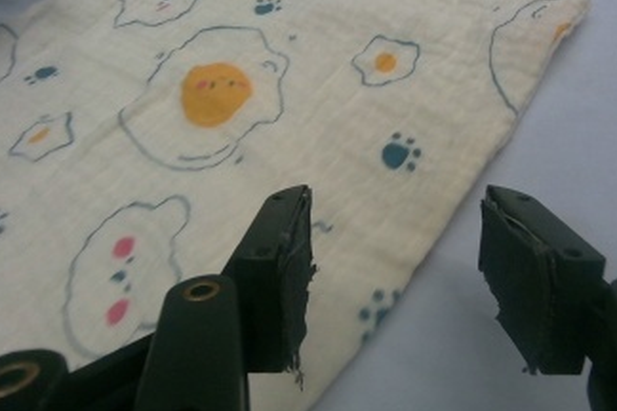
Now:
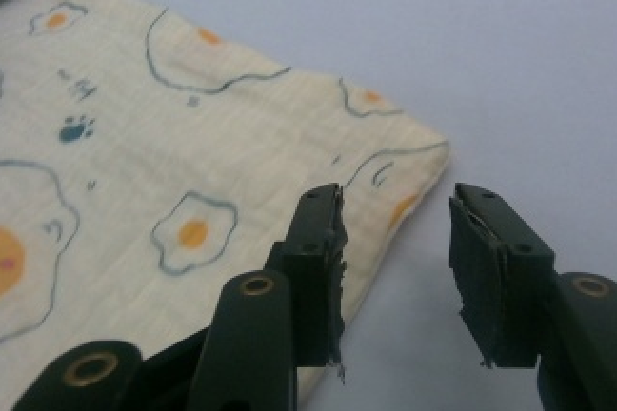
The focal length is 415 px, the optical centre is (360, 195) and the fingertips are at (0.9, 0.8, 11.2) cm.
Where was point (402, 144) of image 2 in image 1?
out of view
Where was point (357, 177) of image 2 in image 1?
[518, 15]
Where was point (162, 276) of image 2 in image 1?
[366, 88]
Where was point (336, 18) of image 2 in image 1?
out of view
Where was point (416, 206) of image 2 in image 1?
[569, 32]
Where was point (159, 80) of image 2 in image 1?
out of view
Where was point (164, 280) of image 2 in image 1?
[368, 90]
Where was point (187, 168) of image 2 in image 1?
[373, 19]
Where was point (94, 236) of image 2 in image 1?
[304, 68]
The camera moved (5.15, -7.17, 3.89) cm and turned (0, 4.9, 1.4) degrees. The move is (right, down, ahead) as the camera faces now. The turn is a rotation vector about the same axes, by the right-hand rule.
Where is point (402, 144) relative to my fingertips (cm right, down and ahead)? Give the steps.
In image 1: out of view, so can't triangulate
Depth ≈ 15.2 cm
Right of the camera = (x − centre x) × depth ÷ focal length = (402 − 360) × 15.2 ÷ 415 = 1.5 cm
Down from the camera = (y − centre y) × depth ÷ focal length = (144 − 195) × 15.2 ÷ 415 = -1.9 cm
Offset = (right, down, depth) − fingertips = (1.5, -1.9, 15.2) − (0.9, 0.8, 11.2) = (0.6, -2.7, 4.0) cm
Is that point where the fingertips would close? no
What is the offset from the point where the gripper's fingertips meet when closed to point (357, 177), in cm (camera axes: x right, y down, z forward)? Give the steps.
In image 1: (518, 15)
Lens distortion: small
Corrected for the turn = (518, 15) rotated by (0, -4.9, -1.4) degrees = (474, 17)
Disparity in y = 17 − 177 = -160 px
Pixels from centre = 17 − 195 = -178 px
Depth = (focal length × move down − pixels from centre × move ahead) ÷ disparity = (415 × (-7.17) − (-178) × 3.89) ÷ (-160) = (-2975.55 − (-692.42)) ÷ (-160) = -2283.13 ÷ (-160) = 14.3 cm
Right of the camera = (x − centre x) × depth ÷ focal length = (357 − 360) × 14.3 ÷ 415 = -0.1 cm
Down from the camera = (y − centre y) × depth ÷ focal length = (177 − 195) × 14.3 ÷ 415 = -0.6 cm
Offset = (right, down, depth) − fingertips = (-0.1, -0.6, 14.3) − (0.9, 0.8, 11.2) = (-1.0, -1.4, 3.1) cm
Is that point where the fingertips would close? no
